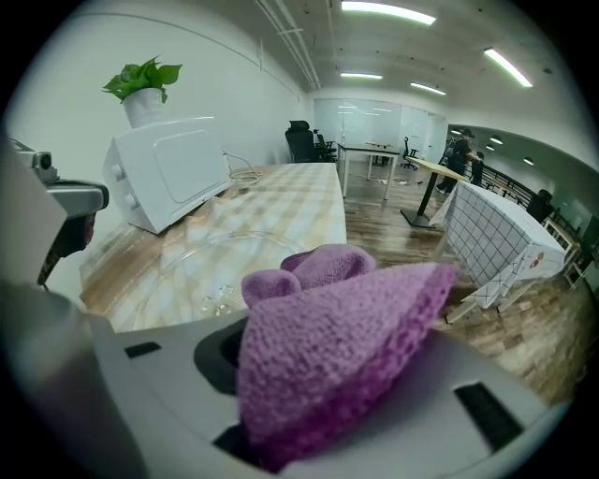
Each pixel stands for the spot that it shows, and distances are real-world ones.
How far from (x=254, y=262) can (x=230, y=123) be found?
5.856 feet

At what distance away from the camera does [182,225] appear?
0.306m

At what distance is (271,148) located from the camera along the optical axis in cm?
222.4

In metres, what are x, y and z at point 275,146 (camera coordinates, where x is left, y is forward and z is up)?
(0.422, 2.345, 1.708)

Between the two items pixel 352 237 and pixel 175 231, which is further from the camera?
pixel 352 237

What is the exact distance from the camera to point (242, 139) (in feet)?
4.856

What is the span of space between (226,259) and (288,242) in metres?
0.101

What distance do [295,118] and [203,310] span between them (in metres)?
4.276

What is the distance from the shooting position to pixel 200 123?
28.7 centimetres

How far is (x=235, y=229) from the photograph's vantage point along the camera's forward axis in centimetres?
26.4

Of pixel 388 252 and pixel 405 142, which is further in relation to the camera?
pixel 405 142

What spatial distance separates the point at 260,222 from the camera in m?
0.281

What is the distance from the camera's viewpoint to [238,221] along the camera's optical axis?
29.3 centimetres

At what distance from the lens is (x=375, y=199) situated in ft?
6.665

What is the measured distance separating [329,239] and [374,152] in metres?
2.044

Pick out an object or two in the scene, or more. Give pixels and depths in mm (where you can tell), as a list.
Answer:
- plate (211,271): 183 mm
- cloth (338,347)

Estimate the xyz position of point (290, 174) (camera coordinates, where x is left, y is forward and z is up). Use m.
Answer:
(0.033, 0.580, 0.275)

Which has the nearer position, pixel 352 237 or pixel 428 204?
pixel 352 237
